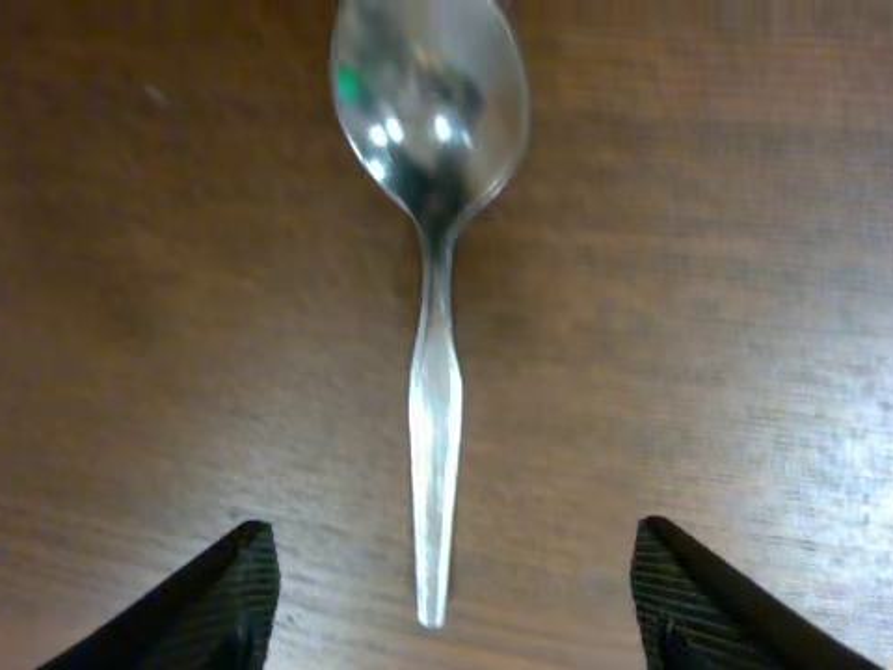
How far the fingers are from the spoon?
roughly 73 mm
